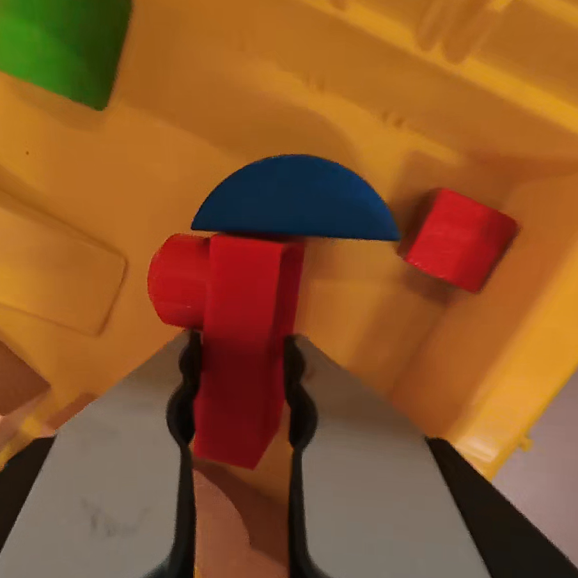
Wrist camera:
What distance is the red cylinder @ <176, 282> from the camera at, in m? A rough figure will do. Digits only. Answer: 0.14
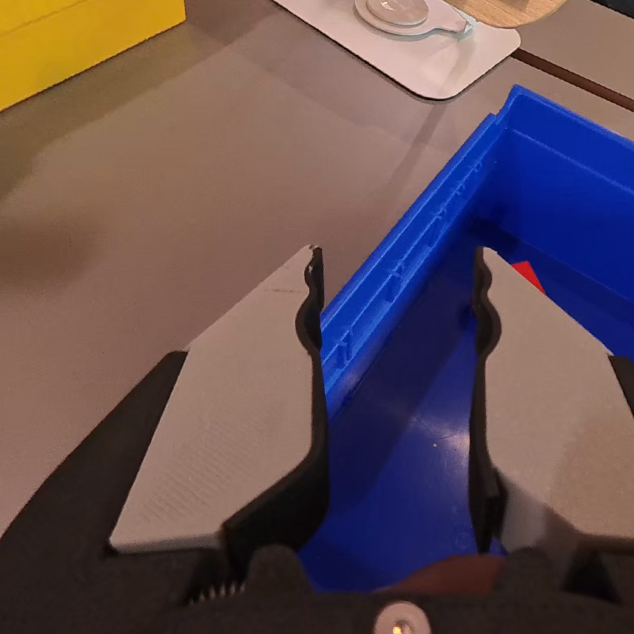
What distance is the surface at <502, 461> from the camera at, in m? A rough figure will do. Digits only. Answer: 0.07
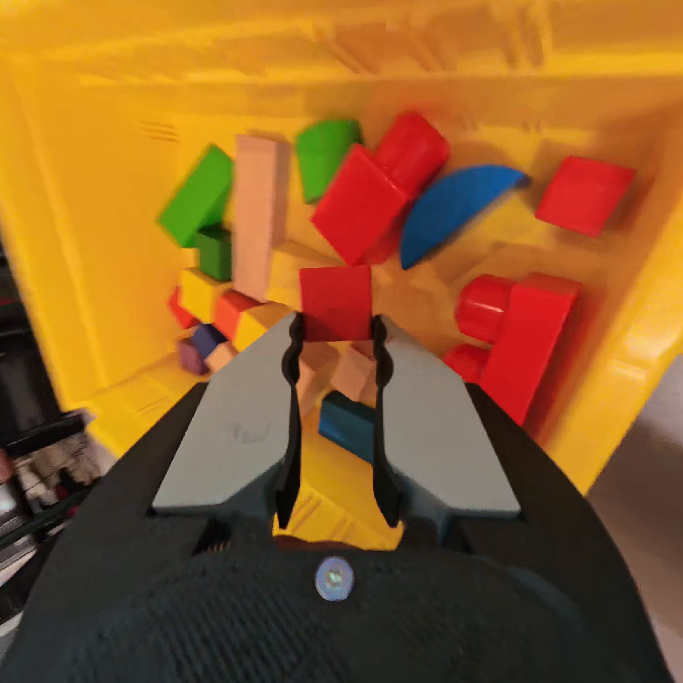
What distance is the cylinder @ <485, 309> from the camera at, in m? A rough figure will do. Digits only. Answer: 0.13
